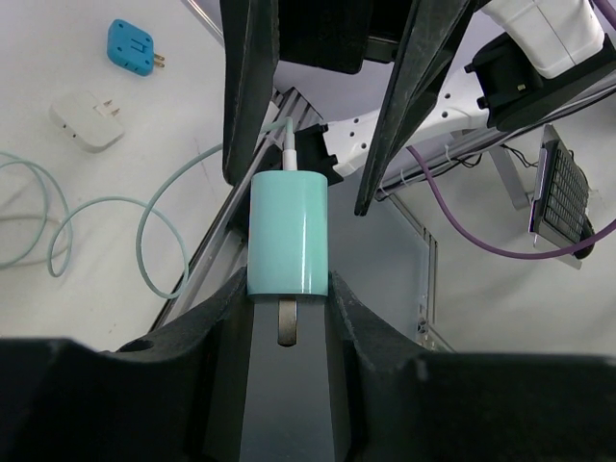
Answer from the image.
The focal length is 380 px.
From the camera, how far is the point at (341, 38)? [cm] 16.7 cm
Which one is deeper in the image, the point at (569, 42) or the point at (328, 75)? The point at (328, 75)
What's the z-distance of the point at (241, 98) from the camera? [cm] 12.9 cm
